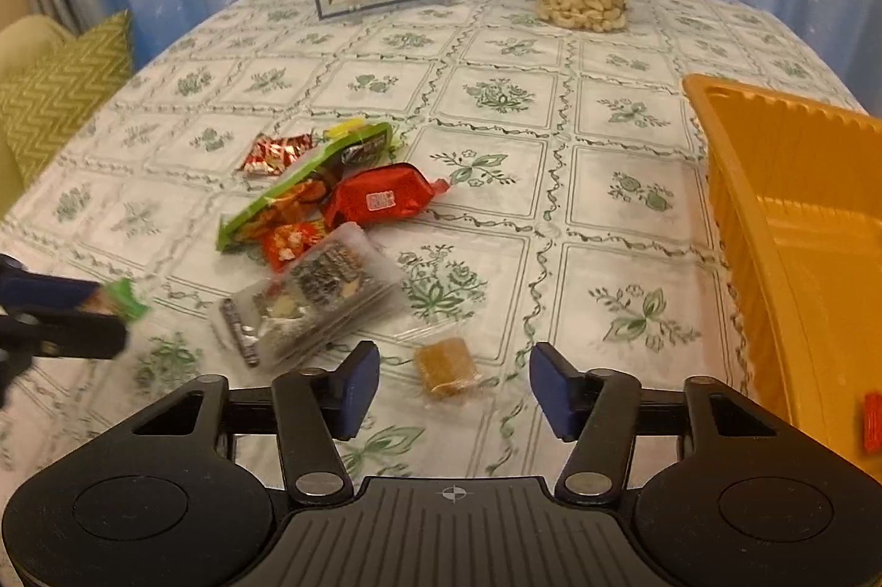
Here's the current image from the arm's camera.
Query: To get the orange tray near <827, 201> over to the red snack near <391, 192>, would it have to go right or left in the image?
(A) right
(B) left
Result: B
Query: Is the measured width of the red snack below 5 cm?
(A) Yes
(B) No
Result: A
